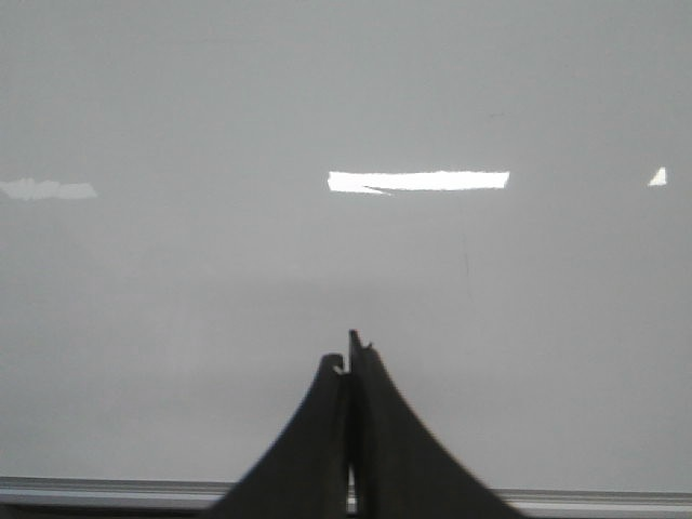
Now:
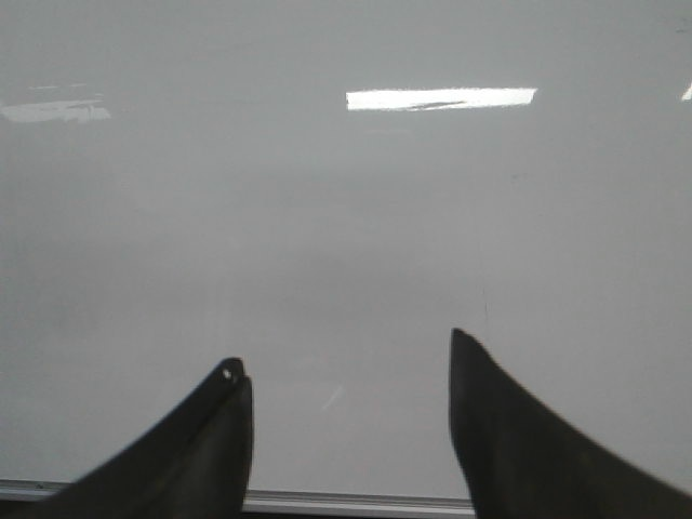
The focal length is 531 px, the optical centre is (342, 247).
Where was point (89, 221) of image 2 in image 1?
[38, 169]
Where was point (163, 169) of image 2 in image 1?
[122, 112]
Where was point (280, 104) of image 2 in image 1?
[247, 44]
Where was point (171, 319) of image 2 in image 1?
[120, 278]
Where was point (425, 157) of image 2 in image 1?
[396, 96]
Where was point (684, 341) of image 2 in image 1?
[679, 291]
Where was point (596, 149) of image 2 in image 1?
[569, 87]
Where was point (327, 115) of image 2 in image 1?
[295, 55]
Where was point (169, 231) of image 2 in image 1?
[124, 179]
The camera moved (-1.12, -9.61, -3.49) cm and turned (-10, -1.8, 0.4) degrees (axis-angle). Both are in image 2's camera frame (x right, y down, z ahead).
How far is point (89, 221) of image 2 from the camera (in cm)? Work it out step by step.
Same point in image 1: (38, 169)
Lens distortion: small
With the camera's turn undone = (38, 169) rotated by (10, 1.8, -0.4) degrees = (47, 75)
Parallax in y = 75 - 221 = -146 px
Pixels from centre = 75 - 247 = -172 px
Depth = (focal length · move down - pixels from centre · move ahead) / parallax = (531 · (-9.61) - (-172) · (-3.49)) / (-146) = (-5102.91 - 600.28) / (-146) = -5703.19 / (-146) = 39.1 cm
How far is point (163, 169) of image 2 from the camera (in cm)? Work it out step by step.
Same point in image 1: (122, 112)
Lens distortion: small
With the camera's turn undone = (122, 112) rotated by (10, 1.8, -0.4) degrees = (127, 12)
Parallax in y = 12 - 169 = -157 px
Pixels from centre = 12 - 247 = -235 px
Depth = (focal length · move down - pixels from centre · move ahead) / parallax = (531 · (-9.61) - (-235) · (-3.49)) / (-157) = (-5102.91 - 820.15) / (-157) = -5923.06 / (-157) = 37.7 cm
